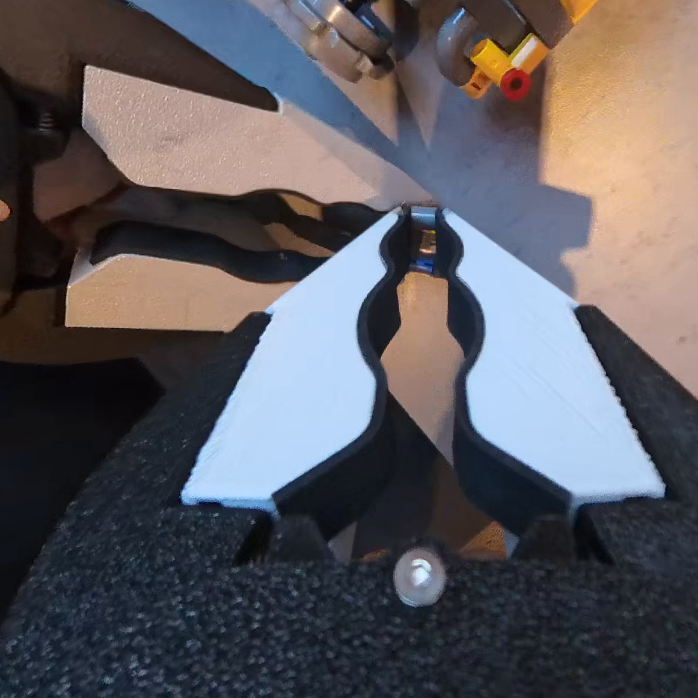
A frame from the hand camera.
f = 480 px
**Question:** How far is pixel (50, 287) from where the picture was taken (m)? Roughly is fine.
**Answer:** 0.13 metres

**Question:** Tell me how far into the scene pixel (599, 5) sits, measured from the camera. Measure in m. Roughly is fine.
**Answer:** 0.12 metres

**Question:** How far off is pixel (599, 5) from pixel (489, 496) (m)? Roughly is fine.
**Answer:** 0.14 metres

**Question:** Say which is more distant from the camera: pixel (472, 308) or pixel (686, 219).
**Answer:** pixel (686, 219)

**Question:** Pixel (89, 315) — depth (m)? Roughly is fine.
**Answer:** 0.14 metres

